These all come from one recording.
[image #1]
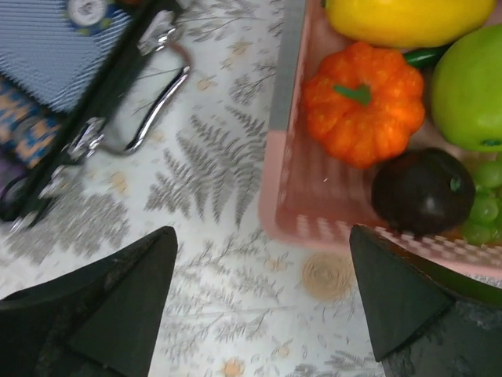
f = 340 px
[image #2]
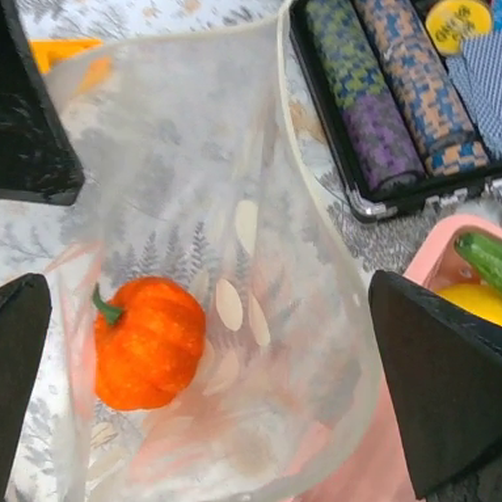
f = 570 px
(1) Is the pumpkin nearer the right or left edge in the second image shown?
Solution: Left
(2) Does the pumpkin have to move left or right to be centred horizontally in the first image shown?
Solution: Left
